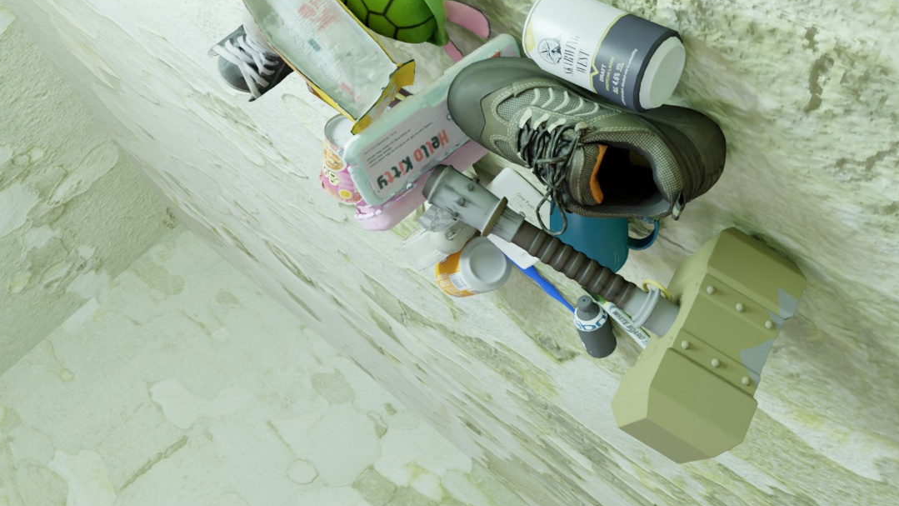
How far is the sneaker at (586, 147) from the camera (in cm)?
60.4
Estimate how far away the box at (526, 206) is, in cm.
93.1
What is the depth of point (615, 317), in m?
0.971
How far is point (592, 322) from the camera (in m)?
0.993
